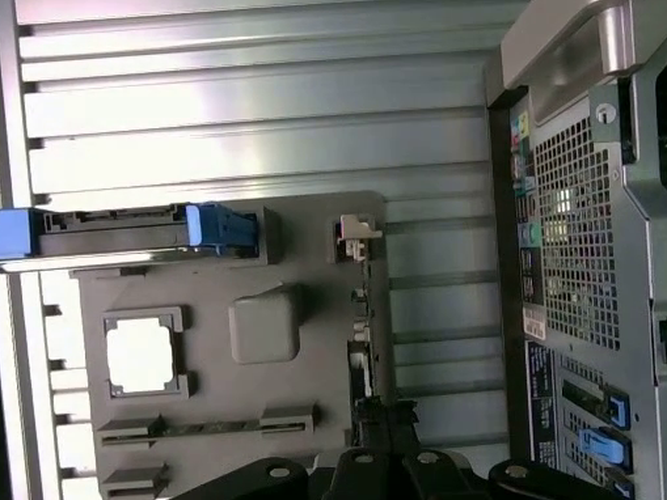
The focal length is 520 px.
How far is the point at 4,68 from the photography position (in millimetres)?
383

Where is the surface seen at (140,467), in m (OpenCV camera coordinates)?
(-0.137, 0.156, 0.366)

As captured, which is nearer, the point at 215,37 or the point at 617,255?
the point at 617,255

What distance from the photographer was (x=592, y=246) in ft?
0.819

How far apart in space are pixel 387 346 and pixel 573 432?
0.445 feet

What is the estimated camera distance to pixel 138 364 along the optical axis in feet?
1.162

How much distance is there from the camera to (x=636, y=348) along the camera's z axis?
212 mm

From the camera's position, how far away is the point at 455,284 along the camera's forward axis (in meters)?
0.368

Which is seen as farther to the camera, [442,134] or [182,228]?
[442,134]

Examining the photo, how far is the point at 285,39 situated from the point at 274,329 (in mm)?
236

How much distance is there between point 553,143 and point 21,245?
269 mm

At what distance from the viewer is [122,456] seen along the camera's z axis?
367 millimetres

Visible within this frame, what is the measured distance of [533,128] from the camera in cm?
31.3

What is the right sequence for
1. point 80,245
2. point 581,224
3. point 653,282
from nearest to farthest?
point 653,282 → point 80,245 → point 581,224

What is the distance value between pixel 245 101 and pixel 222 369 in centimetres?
19.2

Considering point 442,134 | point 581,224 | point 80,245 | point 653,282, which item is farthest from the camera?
point 442,134

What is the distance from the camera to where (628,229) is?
213mm

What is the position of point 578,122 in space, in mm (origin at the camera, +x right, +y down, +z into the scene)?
(123, -64, 254)

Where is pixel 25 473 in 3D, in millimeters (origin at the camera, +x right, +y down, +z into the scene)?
(-226, 164, 378)

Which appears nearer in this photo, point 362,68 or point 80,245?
point 80,245

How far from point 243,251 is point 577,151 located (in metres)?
0.198

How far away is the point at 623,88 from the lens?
0.716ft

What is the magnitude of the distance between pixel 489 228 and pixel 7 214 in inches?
11.33
